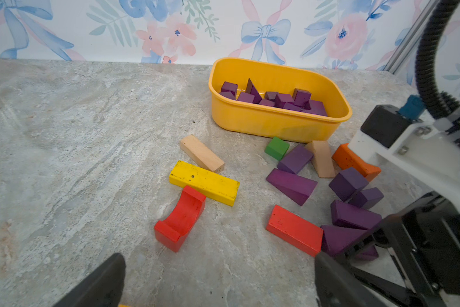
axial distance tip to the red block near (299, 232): 9.8 cm.
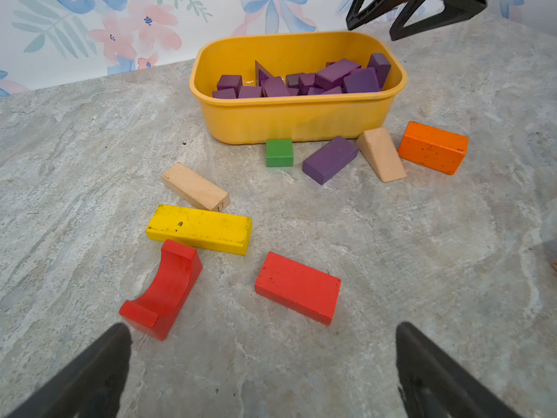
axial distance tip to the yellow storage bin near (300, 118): 23.2 cm.
